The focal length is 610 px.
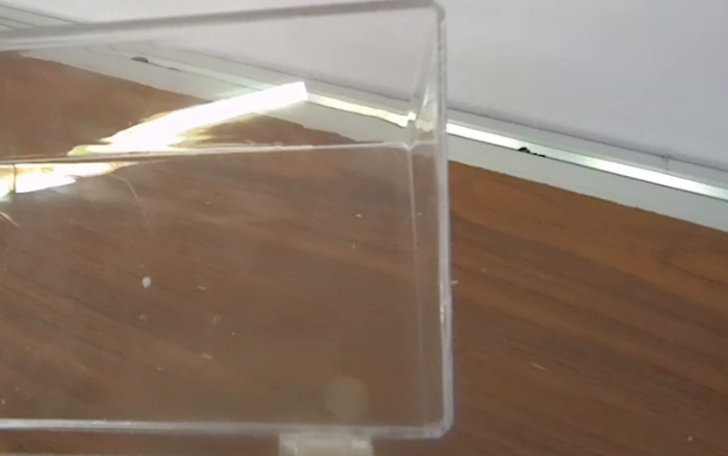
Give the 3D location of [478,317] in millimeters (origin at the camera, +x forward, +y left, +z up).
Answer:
(288, -48, -38)

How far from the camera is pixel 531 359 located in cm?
27.7

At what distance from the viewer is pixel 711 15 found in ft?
0.920

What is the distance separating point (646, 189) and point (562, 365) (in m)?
0.105

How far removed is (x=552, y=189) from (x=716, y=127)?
0.234 feet

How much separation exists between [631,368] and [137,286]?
0.725 feet

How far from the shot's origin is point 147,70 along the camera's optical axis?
0.382m

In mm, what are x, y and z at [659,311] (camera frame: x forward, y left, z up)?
(295, -123, -34)

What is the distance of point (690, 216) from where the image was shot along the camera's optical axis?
32.5 cm

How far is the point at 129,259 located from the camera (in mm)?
296

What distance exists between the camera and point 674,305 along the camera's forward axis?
29.7cm

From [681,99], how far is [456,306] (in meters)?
0.135

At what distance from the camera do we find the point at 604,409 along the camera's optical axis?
26.6 cm

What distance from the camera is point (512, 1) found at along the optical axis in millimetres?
300

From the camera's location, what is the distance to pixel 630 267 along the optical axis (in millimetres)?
307

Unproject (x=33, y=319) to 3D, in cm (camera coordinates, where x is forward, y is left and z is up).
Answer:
(27.4, 16.3, -4.3)
